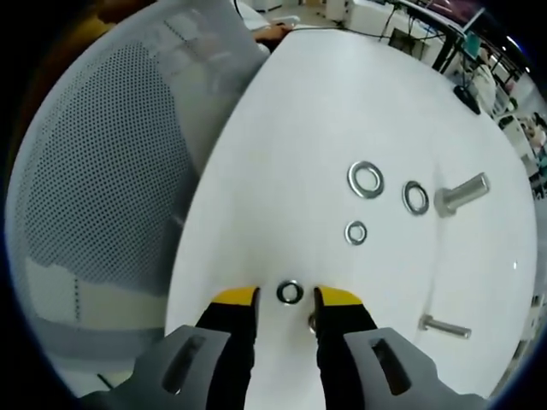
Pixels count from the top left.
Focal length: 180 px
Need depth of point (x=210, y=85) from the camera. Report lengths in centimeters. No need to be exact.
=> 17 centimeters.
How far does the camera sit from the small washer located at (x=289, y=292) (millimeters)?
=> 123 millimeters.
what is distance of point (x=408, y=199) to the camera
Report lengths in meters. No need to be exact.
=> 0.14 meters.
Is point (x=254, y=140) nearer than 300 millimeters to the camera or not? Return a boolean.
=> True
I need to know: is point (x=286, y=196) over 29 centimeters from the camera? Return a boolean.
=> False
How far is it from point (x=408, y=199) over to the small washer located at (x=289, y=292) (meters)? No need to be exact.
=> 0.13 meters.
